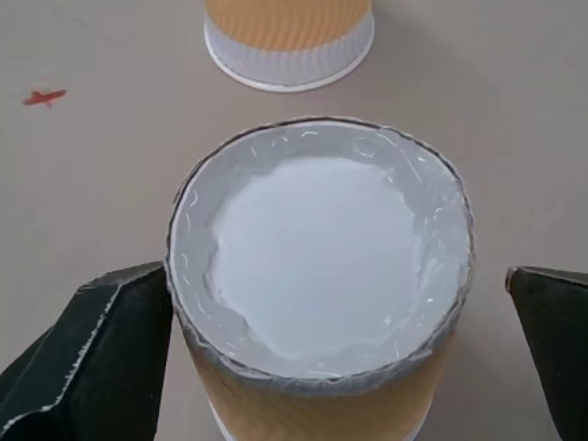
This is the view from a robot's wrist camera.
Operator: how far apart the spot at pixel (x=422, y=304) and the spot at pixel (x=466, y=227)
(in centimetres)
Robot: 1.5 cm
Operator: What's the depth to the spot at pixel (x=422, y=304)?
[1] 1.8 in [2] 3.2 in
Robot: 2
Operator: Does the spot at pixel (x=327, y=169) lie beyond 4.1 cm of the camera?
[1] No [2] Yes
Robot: 2
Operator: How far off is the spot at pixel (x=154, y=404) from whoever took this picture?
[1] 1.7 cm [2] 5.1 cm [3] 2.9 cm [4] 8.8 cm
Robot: 4
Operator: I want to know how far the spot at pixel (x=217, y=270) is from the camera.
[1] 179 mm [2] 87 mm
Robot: 2
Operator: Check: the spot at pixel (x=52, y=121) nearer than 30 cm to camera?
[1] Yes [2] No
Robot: 1
